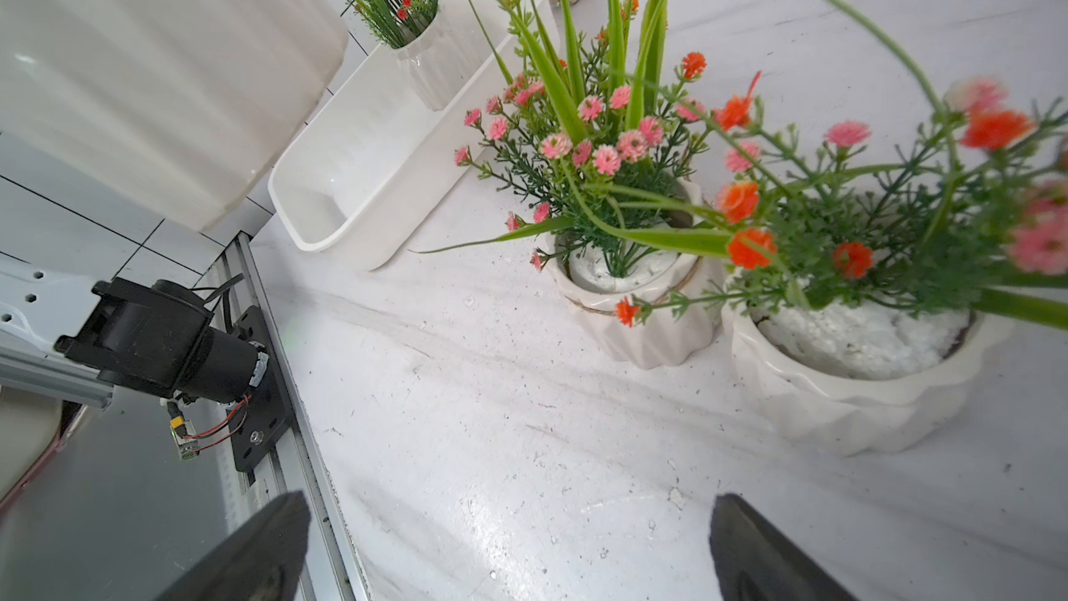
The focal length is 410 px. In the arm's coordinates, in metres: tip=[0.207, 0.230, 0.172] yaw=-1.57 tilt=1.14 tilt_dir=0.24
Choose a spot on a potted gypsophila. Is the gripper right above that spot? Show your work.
Potted gypsophila: pixel (897, 328)
Spot straight below the gripper: (647, 560)
Error right in the image ≈ 0.120 m
Error up in the image ≈ 0.066 m
Image right, in the arm's axes = (cos(yaw), sin(yaw)) = (cos(-1.57), sin(-1.57)) = (0.001, -1.000)
Image up, in the arm's axes = (-sin(yaw), cos(yaw)) = (1.000, 0.001)
Move = error right × image right + error up × image up = 0.120 × (0.001, -1.000) + 0.066 × (1.000, 0.001) = (0.066, -0.120) m
New position = tip + move = (0.207, 0.230) + (0.066, -0.120) = (0.273, 0.110) m
Distance to move = √(0.066² + (-0.120)²) = 0.137 m
Lined up (within 0.02 m)? 0.137 ≥ 0.02, so no
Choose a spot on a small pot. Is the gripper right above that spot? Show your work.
Small pot: pixel (848, 415)
Spot straight below the gripper: (647, 560)
Error right in the image ≈ 0.092 m
Error up in the image ≈ 0.037 m
Image right, in the arm's axes = (cos(yaw), sin(yaw)) = (cos(-1.57), sin(-1.57)) = (0.001, -1.000)
Image up, in the arm's axes = (-sin(yaw), cos(yaw)) = (1.000, 0.001)
Move = error right × image right + error up × image up = 0.092 × (0.001, -1.000) + 0.037 × (1.000, 0.001) = (0.037, -0.092) m
New position = tip + move = (0.207, 0.230) + (0.037, -0.092) = (0.244, 0.138) m
Distance to move = √(0.037² + (-0.092)²) = 0.099 m
Lined up (within 0.02 m)? 0.099 ≥ 0.02, so no
